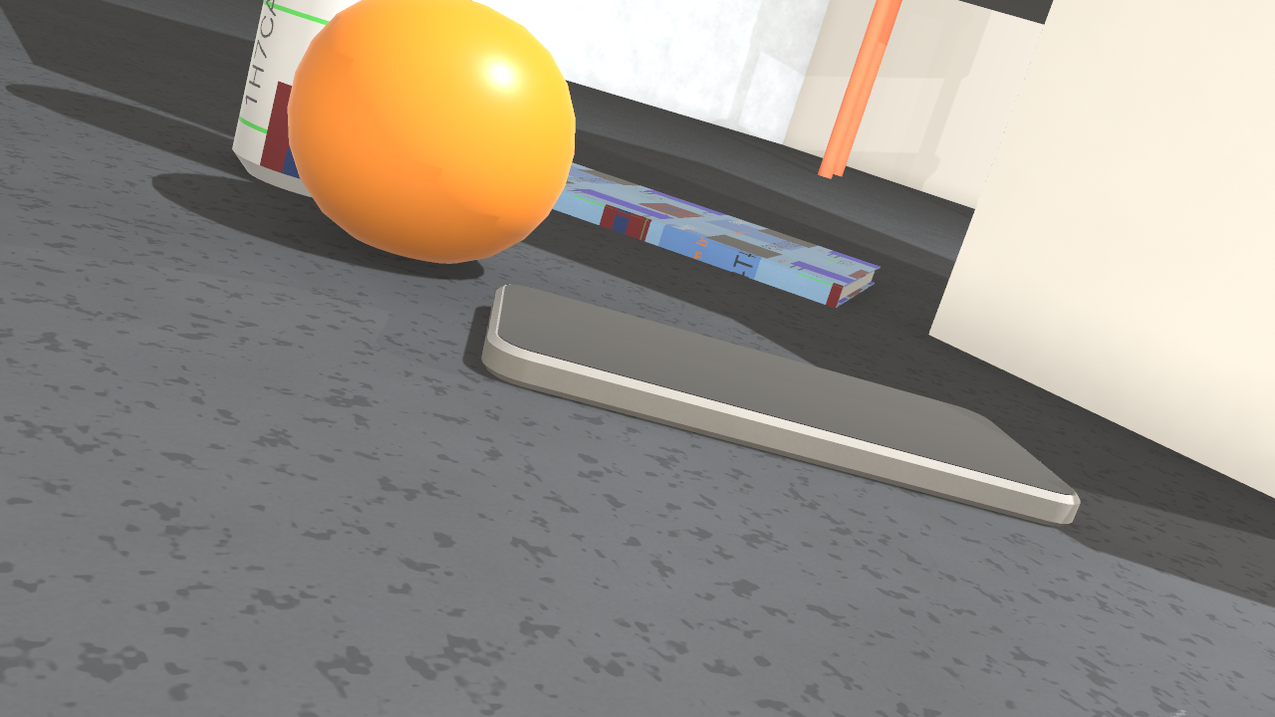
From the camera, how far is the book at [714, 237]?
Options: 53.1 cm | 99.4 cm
53.1 cm
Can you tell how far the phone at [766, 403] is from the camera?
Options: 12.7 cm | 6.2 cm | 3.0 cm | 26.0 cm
26.0 cm
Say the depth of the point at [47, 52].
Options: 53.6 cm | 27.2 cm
53.6 cm
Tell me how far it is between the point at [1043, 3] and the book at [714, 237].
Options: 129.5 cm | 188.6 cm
188.6 cm
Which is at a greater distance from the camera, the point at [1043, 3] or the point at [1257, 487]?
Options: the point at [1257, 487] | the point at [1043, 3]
the point at [1043, 3]
